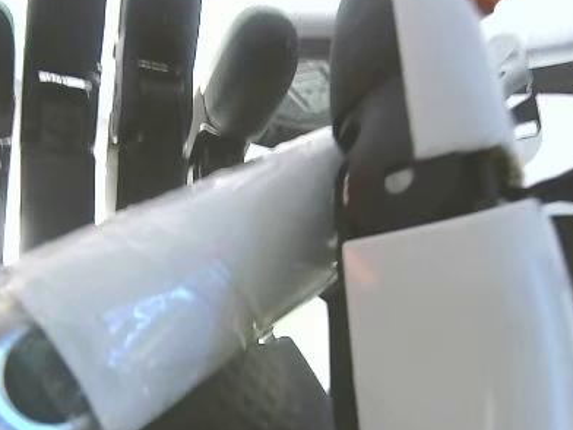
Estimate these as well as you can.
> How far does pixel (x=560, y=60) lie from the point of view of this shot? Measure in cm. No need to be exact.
29 cm
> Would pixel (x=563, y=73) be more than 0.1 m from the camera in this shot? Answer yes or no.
yes
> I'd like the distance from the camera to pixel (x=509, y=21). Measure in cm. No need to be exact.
26 cm
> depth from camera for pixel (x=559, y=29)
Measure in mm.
261 mm
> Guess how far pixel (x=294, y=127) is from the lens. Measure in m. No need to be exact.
0.39 m
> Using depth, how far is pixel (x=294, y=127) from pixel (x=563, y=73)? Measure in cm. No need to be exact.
19 cm
